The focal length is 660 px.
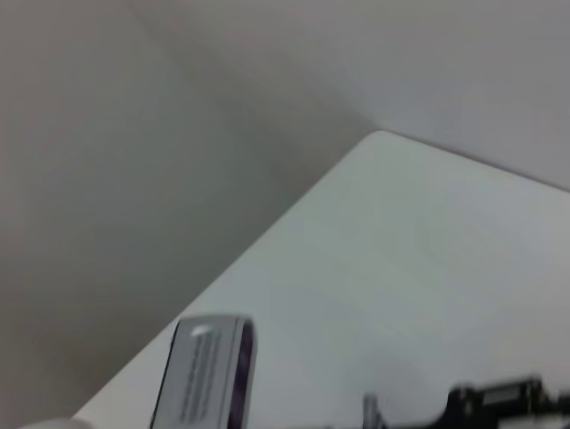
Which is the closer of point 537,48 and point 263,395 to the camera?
point 537,48

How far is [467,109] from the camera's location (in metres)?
0.641

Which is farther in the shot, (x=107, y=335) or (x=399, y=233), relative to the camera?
(x=107, y=335)

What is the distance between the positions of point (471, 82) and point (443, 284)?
18.9 cm

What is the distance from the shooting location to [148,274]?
5.320 feet

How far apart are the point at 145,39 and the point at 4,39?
267 mm

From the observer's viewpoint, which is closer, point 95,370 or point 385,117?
point 385,117

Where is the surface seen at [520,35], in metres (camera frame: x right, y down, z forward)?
(0.171, -0.130, 0.481)

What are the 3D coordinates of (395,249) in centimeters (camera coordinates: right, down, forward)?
(11.8, 3.8, 70.4)

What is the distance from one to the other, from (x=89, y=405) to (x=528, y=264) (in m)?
0.569

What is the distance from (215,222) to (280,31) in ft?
2.731

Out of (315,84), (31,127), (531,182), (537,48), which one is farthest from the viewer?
(31,127)

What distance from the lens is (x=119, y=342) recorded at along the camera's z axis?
1656 mm

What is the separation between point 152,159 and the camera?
1505 millimetres

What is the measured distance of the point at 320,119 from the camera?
41.83 inches

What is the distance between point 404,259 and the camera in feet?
2.241

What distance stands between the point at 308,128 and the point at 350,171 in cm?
31.7

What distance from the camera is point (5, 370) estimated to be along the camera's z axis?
59.86 inches

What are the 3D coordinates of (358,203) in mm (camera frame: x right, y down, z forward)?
(89, -13, 805)

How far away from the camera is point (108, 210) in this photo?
150.3 centimetres

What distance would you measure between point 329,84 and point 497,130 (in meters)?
0.323

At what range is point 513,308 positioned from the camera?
55.8 cm

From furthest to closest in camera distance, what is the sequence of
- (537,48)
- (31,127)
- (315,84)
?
(31,127), (315,84), (537,48)
